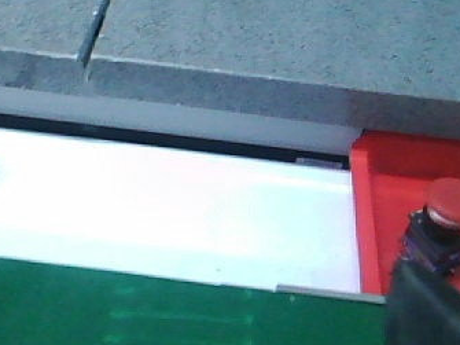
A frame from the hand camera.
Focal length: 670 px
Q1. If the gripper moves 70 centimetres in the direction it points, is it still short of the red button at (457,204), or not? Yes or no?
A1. no

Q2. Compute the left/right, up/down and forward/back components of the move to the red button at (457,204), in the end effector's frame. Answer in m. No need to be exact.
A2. 0.18 metres right; 0.12 metres down; 0.29 metres forward.

